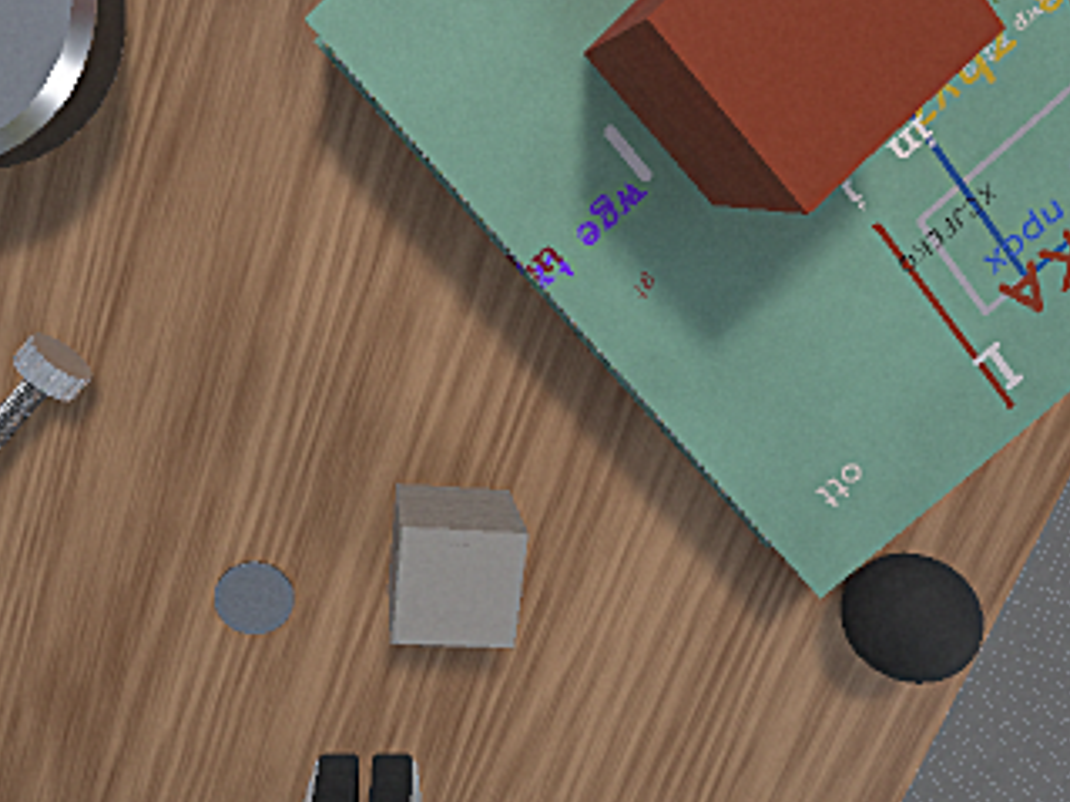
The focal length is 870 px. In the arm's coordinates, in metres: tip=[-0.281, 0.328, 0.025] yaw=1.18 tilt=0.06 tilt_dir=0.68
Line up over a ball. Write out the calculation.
Ball: pixel (910, 619)
Where the gripper would land: (366, 575)
Error right in the image ≈ 0.160 m
Error up in the image ≈ -0.001 m
Image right, in the arm's axes = (cos(yaw), sin(yaw)) = (cos(1.18), sin(1.18)) = (0.381, 0.925)
Image up, in the arm's axes = (-sin(yaw), cos(yaw)) = (-0.925, 0.381)
Move = error right × image right + error up × image up = 0.160 × (0.381, 0.925) + (-0.001) × (-0.925, 0.381) = (0.062, 0.148) m
New position = tip + move = (-0.281, 0.328) + (0.062, 0.148) = (-0.219, 0.476) m
Distance to move = √(0.062² + 0.148²) = 0.160 m
Lined up before the move (within 0.02 m)? 0.160 ≥ 0.02, so no
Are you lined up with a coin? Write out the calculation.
Coin: pixel (253, 598)
Where the gripper would land: (366, 575)
Error right in the image ≈ -0.035 m
Error up in the image ≈ -0.007 m
Image right, in the arm's axes = (cos(yaw), sin(yaw)) = (cos(1.18), sin(1.18)) = (0.381, 0.925)
Image up, in the arm's axes = (-sin(yaw), cos(yaw)) = (-0.925, 0.381)
Move = error right × image right + error up × image up = -0.035 × (0.381, 0.925) + (-0.007) × (-0.925, 0.381) = (-0.007, -0.035) m
New position = tip + move = (-0.281, 0.328) + (-0.007, -0.035) = (-0.288, 0.293) m
Distance to move = √((-0.007)² + (-0.035)²) = 0.036 m
Lined up (within 0.02 m)? 0.036 ≥ 0.02, so no
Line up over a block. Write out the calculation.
Block: pixel (454, 568)
Where the gripper would land: (366, 575)
Error right in the image ≈ 0.025 m
Error up in the image ≈ 0.019 m
Image right, in the arm's axes = (cos(yaw), sin(yaw)) = (cos(1.18), sin(1.18)) = (0.381, 0.925)
Image up, in the arm's axes = (-sin(yaw), cos(yaw)) = (-0.925, 0.381)
Move = error right × image right + error up × image up = 0.025 × (0.381, 0.925) + 0.019 × (-0.925, 0.381) = (-0.008, 0.030) m
New position = tip + move = (-0.281, 0.328) + (-0.008, 0.030) = (-0.289, 0.358) m
Distance to move = √((-0.008)² + 0.030²) = 0.031 m
Lined up before the move (within 0.02 m)? 0.031 ≥ 0.02, so no
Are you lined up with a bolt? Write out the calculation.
Bolt: pixel (41, 377)
Where the gripper would land: (366, 575)
Error right in the image ≈ -0.086 m
Error up in the image ≈ 0.069 m
Image right, in the arm's axes = (cos(yaw), sin(yaw)) = (cos(1.18), sin(1.18)) = (0.381, 0.925)
Image up, in the arm's axes = (-sin(yaw), cos(yaw)) = (-0.925, 0.381)
Move = error right × image right + error up × image up = -0.086 × (0.381, 0.925) + 0.069 × (-0.925, 0.381) = (-0.097, -0.053) m
New position = tip + move = (-0.281, 0.328) + (-0.097, -0.053) = (-0.378, 0.275) m
Distance to move = √((-0.097)² + (-0.053)²) = 0.111 m
Lined up (within 0.02 m)? 0.111 ≥ 0.02, so no
